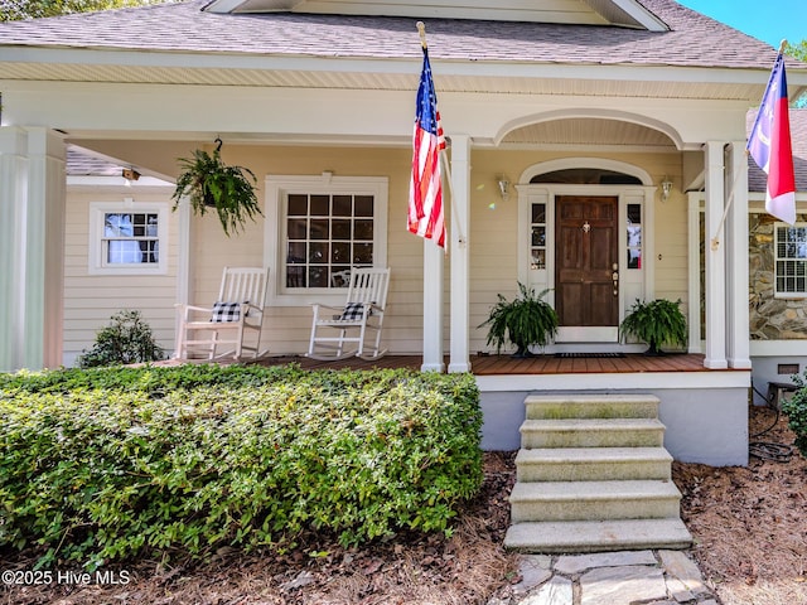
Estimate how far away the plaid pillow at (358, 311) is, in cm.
491.8
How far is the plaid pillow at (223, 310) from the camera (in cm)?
485.2
